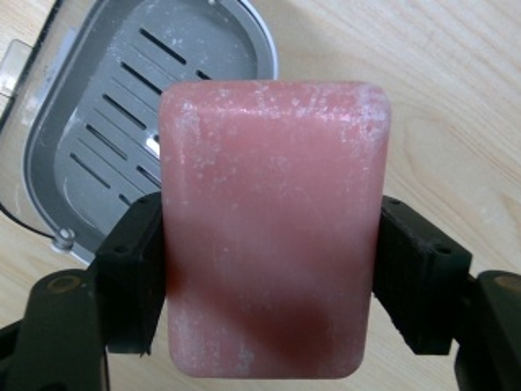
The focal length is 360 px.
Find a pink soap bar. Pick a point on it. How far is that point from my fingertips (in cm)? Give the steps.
Where the fingertips would meet: at (263, 215), depth ≈ 11.2 cm
Pink soap bar: at (275, 144), depth ≈ 7.5 cm
Forward = object depth - fingertip depth = 7.5 - 11.2 = -3.7 cm
Right of the fingertips ≈ 0.0 cm
Down from the fingertips ≈ -1.7 cm
Straight-line distance = √(forward² + right² + down²) = √((-3.7)² + 0.0² + (-1.7)²) = 4.1 cm
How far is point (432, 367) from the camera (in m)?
0.229
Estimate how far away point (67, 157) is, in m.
0.166
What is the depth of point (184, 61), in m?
0.147
